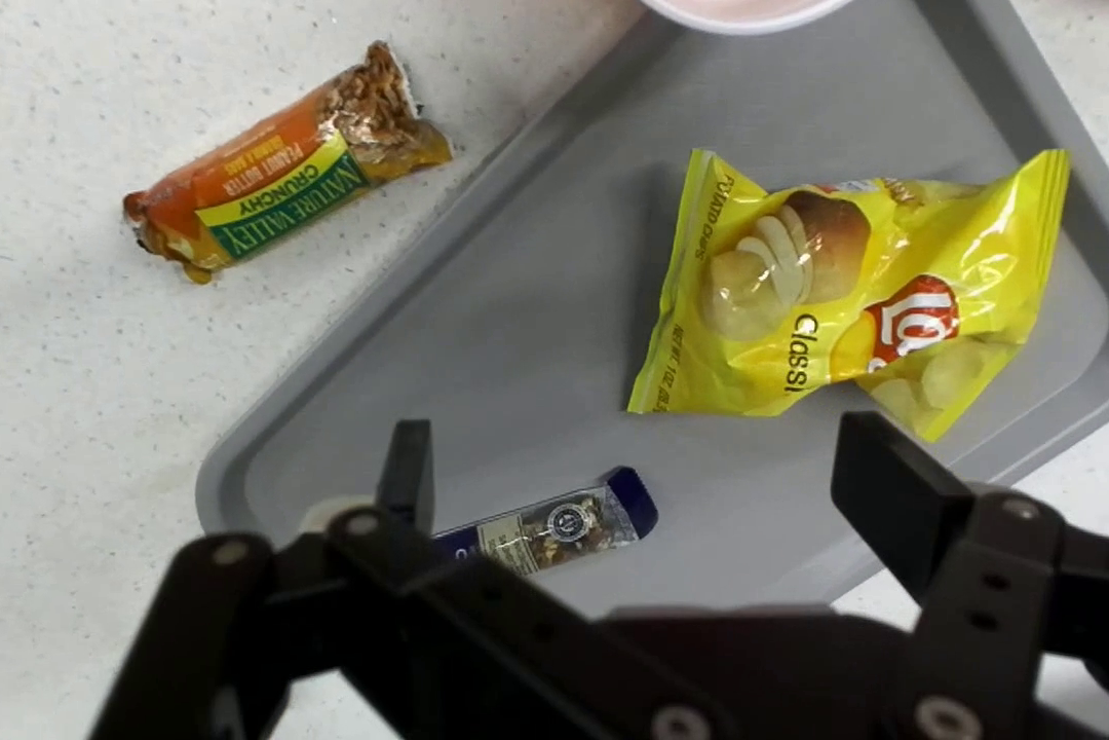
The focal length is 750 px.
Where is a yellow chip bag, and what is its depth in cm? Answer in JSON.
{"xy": [856, 287], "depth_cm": 29.8}
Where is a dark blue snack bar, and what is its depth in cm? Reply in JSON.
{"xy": [574, 522], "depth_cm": 37.9}
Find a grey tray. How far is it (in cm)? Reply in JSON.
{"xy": [506, 340], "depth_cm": 34.9}
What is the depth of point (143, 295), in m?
0.335
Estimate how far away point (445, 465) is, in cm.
38.0
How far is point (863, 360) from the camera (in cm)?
28.6
